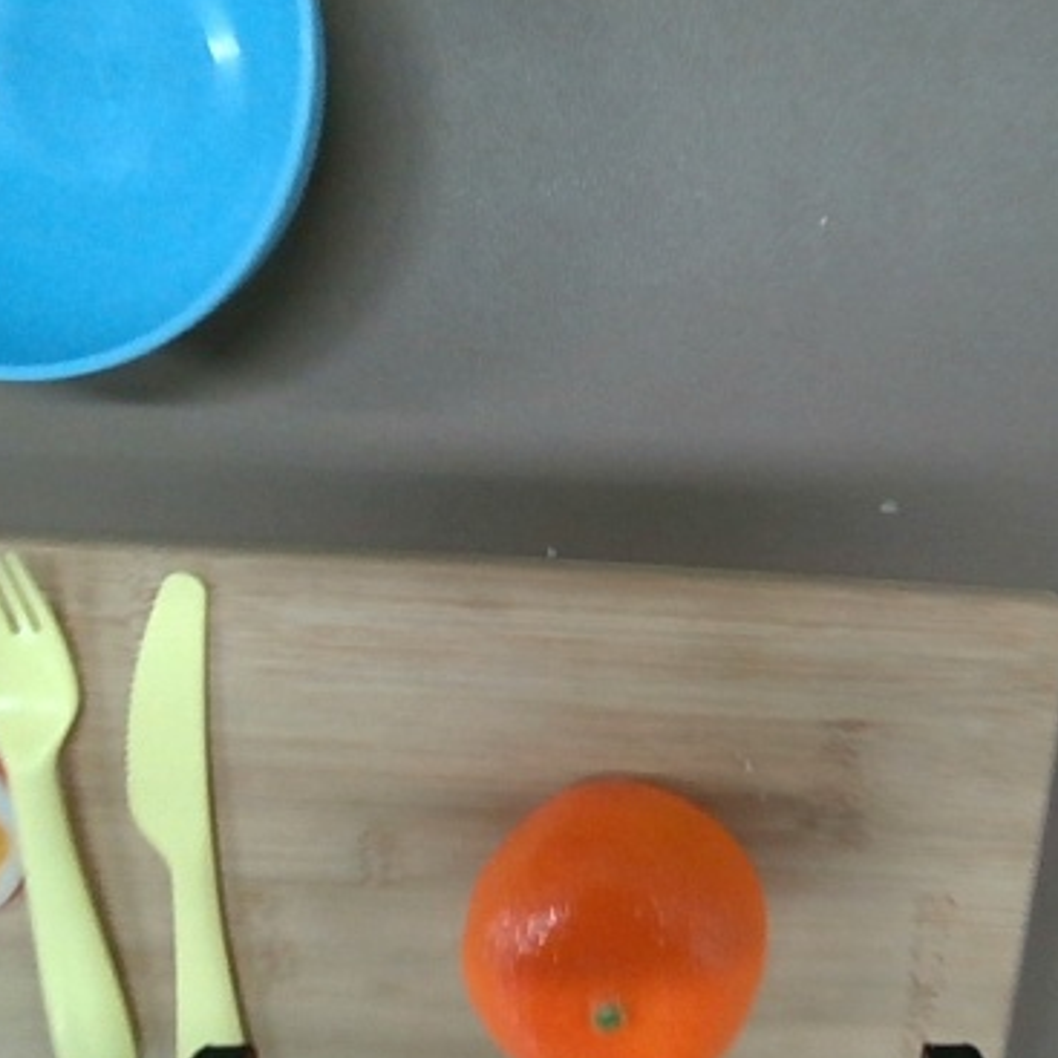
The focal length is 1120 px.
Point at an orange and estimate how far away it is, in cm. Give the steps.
Pixel: (618, 938)
Edge pixels: (467, 911), (765, 961)
Size in the image = √((765 - 467)² + (961 - 911)²) = 302 px
True size ≈ 7.2 cm
Depth = focal length × true size / size in the image = 1120 × 7.2 / 302 = 26.7 cm
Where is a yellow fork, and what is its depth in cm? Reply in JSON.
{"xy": [21, 779], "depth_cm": 28.9}
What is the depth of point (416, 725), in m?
0.293
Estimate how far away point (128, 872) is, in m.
0.303
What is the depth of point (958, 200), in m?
0.271
